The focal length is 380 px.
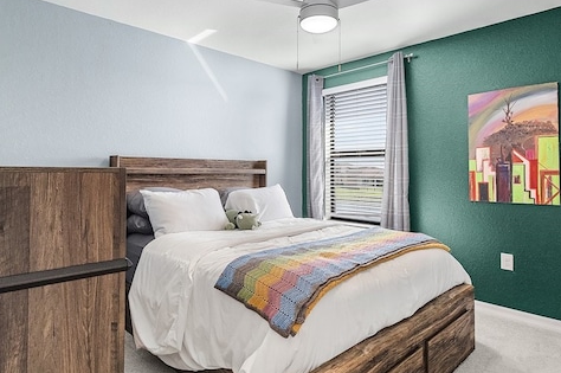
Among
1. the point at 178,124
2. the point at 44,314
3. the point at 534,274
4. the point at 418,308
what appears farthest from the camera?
the point at 178,124

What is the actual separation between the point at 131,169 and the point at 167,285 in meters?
1.45

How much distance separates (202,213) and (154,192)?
456 mm

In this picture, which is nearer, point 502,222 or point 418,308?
point 418,308

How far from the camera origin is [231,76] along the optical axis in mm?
4238

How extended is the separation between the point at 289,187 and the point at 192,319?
2.98 metres

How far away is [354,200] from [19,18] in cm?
365

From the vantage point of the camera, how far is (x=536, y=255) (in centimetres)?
317

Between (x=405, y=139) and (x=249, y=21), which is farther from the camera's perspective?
(x=405, y=139)

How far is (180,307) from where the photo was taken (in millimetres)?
2185

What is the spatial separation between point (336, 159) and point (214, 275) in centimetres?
302

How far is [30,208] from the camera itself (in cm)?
89

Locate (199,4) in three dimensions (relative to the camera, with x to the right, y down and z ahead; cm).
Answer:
(-64, -143, 293)

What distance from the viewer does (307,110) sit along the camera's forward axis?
197 inches

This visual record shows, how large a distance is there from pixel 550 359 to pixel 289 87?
3.74m

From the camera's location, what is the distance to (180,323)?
7.08ft

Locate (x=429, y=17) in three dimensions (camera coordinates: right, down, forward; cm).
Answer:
(126, -144, 316)

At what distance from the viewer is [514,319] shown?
3259 mm

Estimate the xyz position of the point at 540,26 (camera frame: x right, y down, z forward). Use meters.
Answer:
(2.14, -1.32, 3.06)

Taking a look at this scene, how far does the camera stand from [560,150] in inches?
118

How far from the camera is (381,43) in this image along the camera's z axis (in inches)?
150

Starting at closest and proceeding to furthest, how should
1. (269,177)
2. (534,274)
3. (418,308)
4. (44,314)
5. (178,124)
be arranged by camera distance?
(44,314) < (418,308) < (534,274) < (178,124) < (269,177)

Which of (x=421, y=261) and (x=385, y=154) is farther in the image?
(x=385, y=154)
